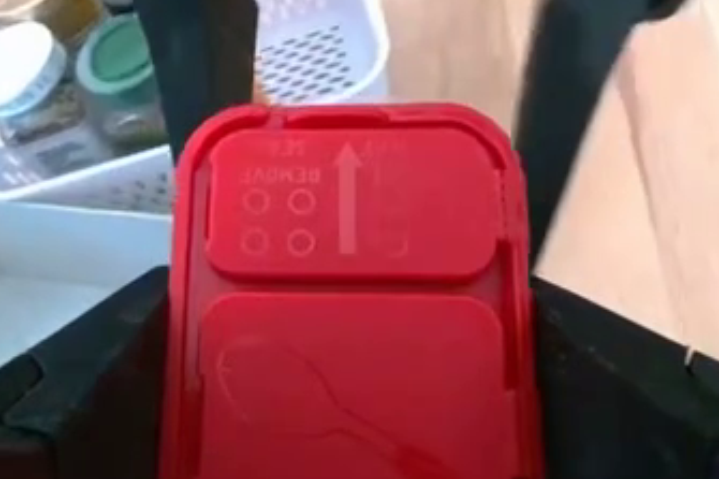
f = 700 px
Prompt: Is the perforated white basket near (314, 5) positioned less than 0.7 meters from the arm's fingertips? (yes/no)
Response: Yes

